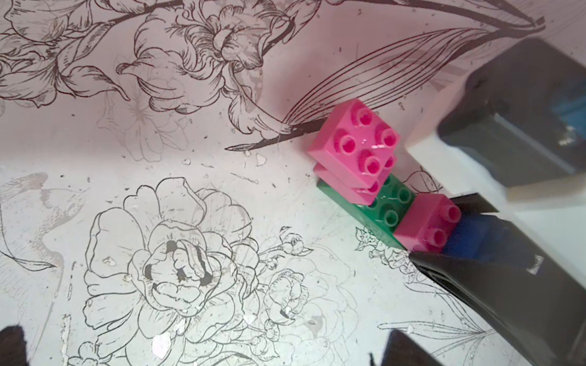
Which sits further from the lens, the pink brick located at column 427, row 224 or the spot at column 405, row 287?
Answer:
spot at column 405, row 287
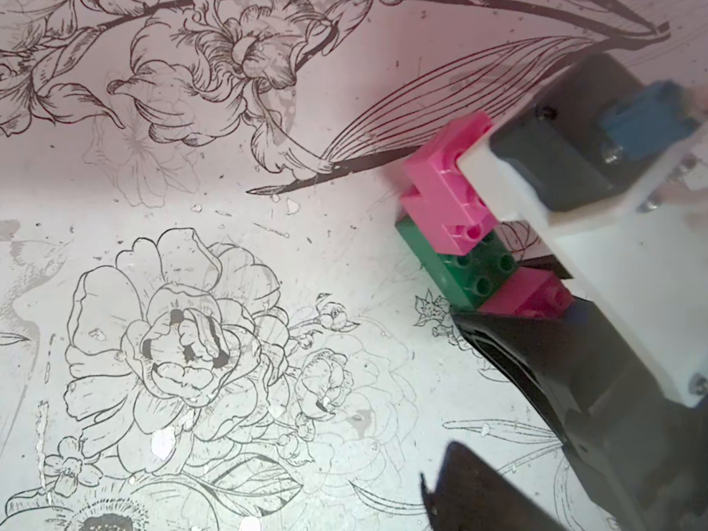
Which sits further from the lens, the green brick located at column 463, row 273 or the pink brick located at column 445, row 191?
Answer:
green brick
